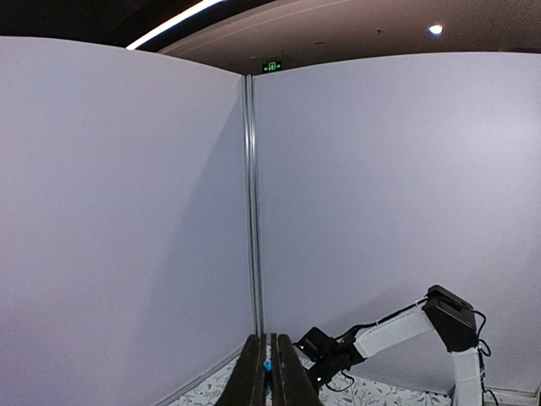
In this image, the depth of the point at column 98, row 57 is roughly 0.494 meters.
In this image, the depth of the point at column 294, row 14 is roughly 2.386 meters.
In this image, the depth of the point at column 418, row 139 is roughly 0.644 meters.
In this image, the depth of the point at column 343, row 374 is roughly 0.754 meters.
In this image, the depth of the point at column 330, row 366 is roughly 0.570 meters.
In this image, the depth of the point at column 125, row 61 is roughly 0.551 meters.
